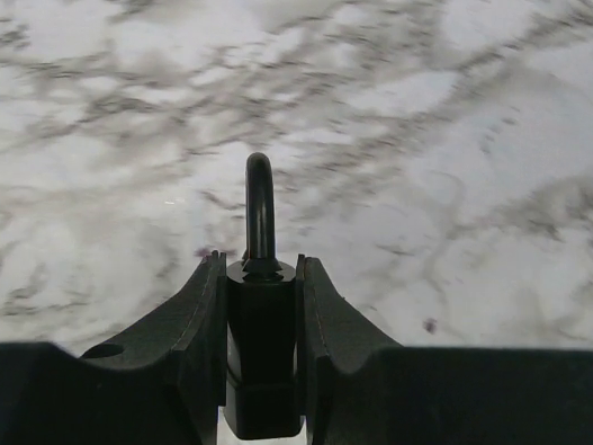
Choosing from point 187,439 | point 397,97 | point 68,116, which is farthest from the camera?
point 397,97

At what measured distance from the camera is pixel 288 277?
131 mm

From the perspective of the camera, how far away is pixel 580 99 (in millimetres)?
298

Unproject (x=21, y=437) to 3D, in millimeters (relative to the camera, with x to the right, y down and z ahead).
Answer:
(-22, 17, 35)

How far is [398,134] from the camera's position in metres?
0.284

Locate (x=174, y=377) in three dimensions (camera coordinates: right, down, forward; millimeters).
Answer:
(-19, 24, 68)

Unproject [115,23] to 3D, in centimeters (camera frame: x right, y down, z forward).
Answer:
(-11.0, -12.1, 26.2)

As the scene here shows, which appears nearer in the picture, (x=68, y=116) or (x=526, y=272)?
(x=68, y=116)

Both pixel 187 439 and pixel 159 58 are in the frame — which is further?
pixel 159 58

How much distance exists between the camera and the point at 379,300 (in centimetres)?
28.5

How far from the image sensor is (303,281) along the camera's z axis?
0.123m

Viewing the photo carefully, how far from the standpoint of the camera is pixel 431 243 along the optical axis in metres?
0.288

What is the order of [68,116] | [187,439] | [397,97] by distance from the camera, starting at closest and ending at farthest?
[187,439]
[68,116]
[397,97]

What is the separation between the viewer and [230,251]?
10.77 inches

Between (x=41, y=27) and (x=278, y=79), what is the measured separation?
5.75 inches

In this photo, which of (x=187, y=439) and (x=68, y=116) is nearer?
(x=187, y=439)

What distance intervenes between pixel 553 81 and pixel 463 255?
5.20 inches

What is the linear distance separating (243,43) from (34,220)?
0.167 meters

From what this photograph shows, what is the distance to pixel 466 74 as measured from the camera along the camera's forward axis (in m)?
0.288

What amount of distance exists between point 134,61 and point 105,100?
3.0 centimetres

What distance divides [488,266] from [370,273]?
0.080m

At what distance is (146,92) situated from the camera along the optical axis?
0.265 metres

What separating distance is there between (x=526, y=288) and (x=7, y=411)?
0.318m
